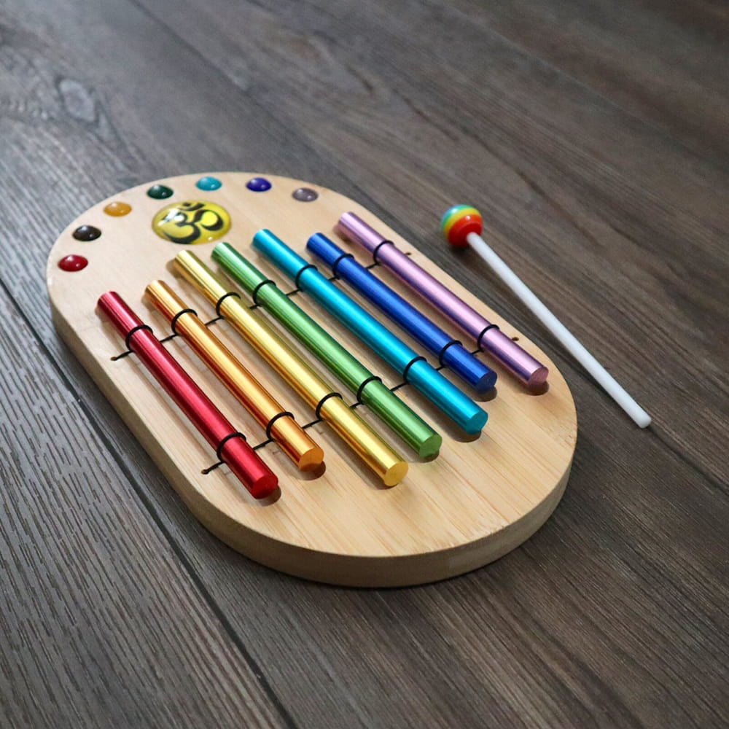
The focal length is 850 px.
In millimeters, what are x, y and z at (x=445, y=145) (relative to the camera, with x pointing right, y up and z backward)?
(83, 226, -883)

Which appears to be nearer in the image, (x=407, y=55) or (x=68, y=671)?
(x=68, y=671)

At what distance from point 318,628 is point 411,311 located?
0.79ft

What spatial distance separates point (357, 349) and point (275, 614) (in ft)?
0.67

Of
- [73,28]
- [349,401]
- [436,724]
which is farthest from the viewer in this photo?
[73,28]

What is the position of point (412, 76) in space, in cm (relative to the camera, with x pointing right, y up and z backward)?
(6, 33, -99)

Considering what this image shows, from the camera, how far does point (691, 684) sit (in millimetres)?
457

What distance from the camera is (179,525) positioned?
1.71 ft

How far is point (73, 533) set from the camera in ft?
1.68

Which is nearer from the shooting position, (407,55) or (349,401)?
(349,401)

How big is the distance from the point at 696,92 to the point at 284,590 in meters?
0.78

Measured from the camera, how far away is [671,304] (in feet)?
2.32

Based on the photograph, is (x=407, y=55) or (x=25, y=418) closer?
(x=25, y=418)

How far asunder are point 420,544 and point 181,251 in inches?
12.3

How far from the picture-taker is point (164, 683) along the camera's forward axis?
1.48 feet

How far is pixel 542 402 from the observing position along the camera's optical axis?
0.57 meters

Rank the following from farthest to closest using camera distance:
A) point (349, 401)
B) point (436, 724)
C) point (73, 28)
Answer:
point (73, 28) > point (349, 401) > point (436, 724)

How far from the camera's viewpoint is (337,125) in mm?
900

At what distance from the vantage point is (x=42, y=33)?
3.33 ft

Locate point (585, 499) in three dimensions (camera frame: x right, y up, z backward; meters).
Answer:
(0.14, -0.09, -0.55)

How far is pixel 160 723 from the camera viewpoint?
43 centimetres

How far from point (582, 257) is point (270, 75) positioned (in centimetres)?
44

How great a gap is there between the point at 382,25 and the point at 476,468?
748 millimetres
